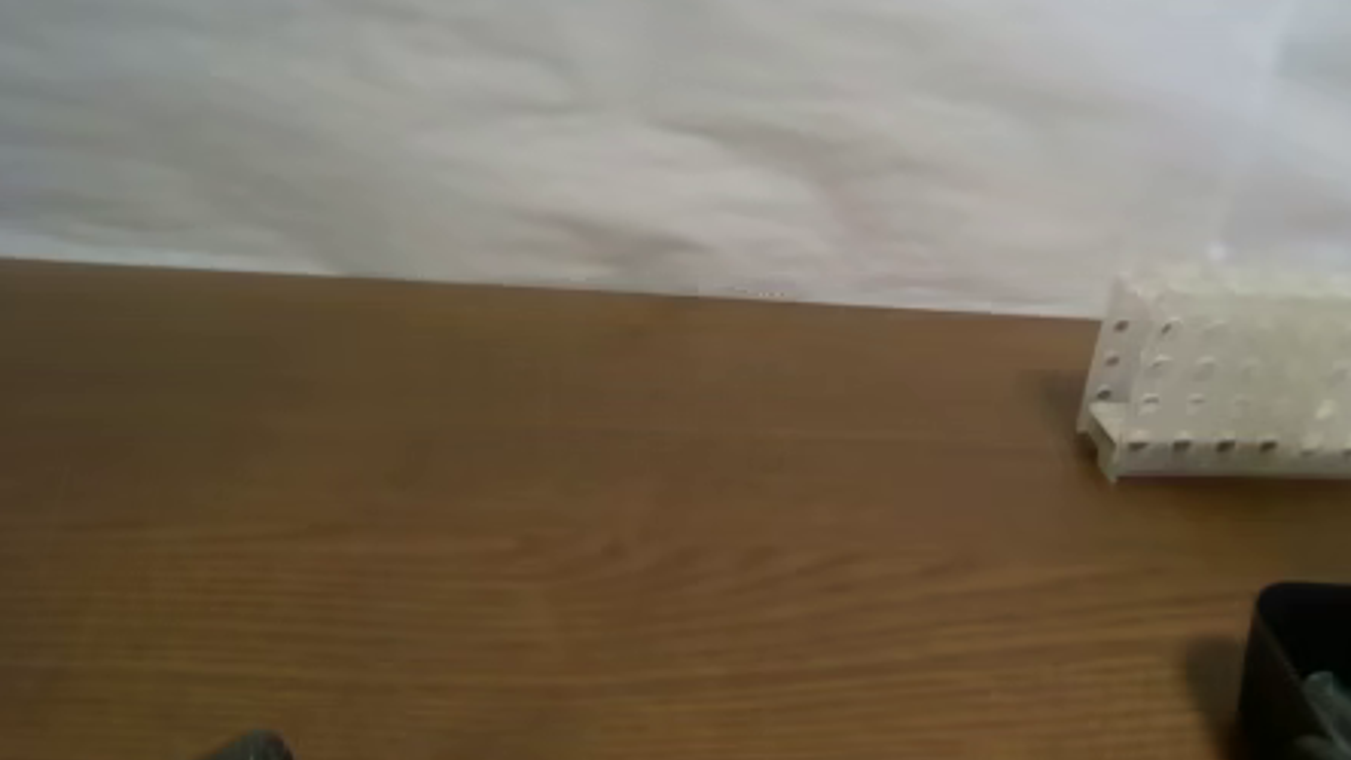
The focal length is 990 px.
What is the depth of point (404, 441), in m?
0.464
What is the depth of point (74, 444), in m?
0.444
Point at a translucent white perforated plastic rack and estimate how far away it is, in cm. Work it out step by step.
Pixel: (1273, 373)
Edge pixels: (1291, 474), (1295, 276)
Apparent span = sqrt((1295 - 1291)^2 + (474 - 276)^2) = 198 px
Actual span ≈ 9.6 cm
Distance = focal length * actual span / apparent span = 990 * 9.6 / 198 = 48.0 cm
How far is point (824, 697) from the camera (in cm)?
34.1
